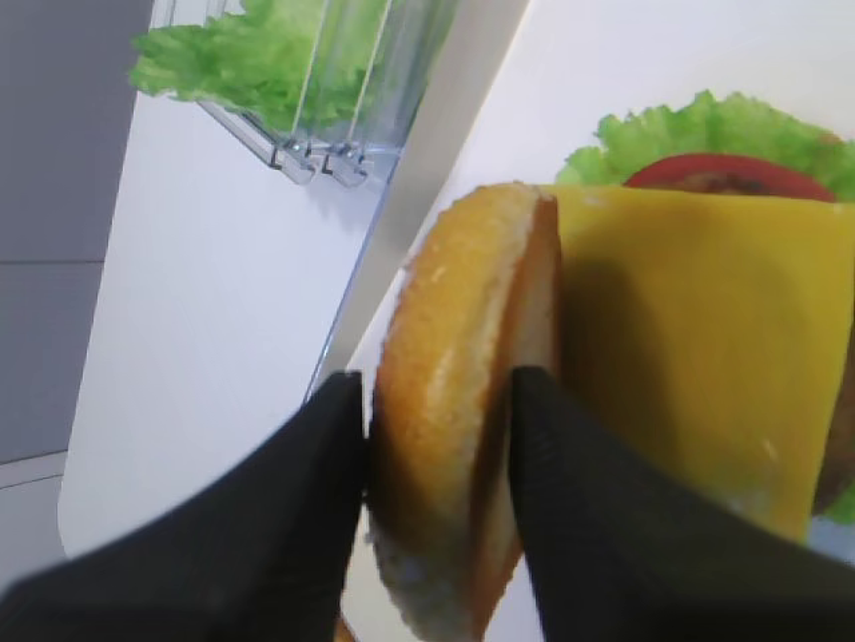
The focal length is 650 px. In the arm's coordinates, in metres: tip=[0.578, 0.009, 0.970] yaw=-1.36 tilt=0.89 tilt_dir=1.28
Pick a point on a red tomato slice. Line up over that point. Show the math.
Red tomato slice: pixel (728, 174)
Spot straight below the gripper: (434, 441)
Gap right in the picture: about 0.021 m
Gap up in the picture: about 0.056 m
Picture right, in the arm's axes = (cos(yaw), sin(yaw)) = (cos(-1.36), sin(-1.36)) = (0.209, -0.978)
Picture up, in the arm's axes = (-sin(yaw), cos(yaw)) = (0.978, 0.209)
Move = gap right * picture right + gap up * picture up = 0.021 * (0.209, -0.978) + 0.056 * (0.978, 0.209) = (0.059, -0.009) m
New position = tip + move = (0.578, 0.009) + (0.059, -0.009) = (0.637, 0.000) m
Distance to move = sqrt(0.059^2 + (-0.009)^2) = 0.060 m
Lined up before the move (within 0.02 m)? 0.060 >= 0.02, so no
